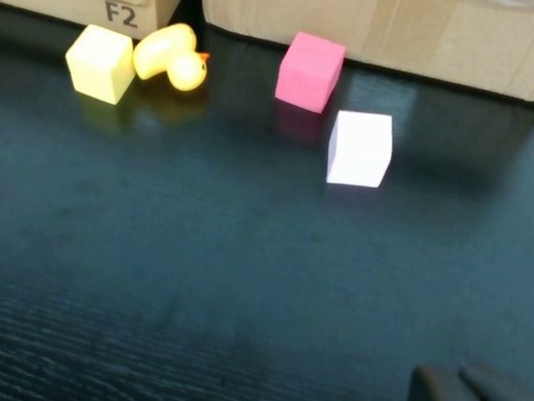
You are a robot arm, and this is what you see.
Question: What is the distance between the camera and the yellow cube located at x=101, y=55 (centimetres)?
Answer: Roughly 44.4 cm.

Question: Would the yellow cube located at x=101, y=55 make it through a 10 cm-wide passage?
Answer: Yes

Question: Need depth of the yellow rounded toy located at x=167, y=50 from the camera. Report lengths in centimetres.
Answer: Estimated at 45.8 cm.

